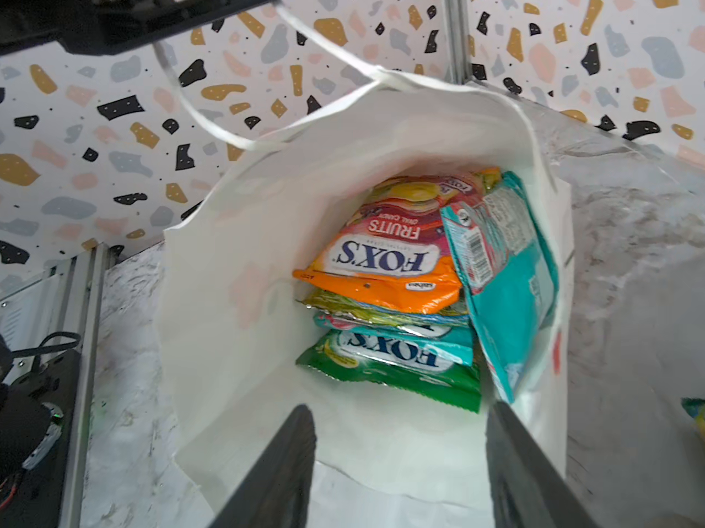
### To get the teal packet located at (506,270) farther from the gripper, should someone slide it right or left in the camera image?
right

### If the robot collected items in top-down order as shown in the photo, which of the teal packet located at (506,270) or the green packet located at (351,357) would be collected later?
the green packet

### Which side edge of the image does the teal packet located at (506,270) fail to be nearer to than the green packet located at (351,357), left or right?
left

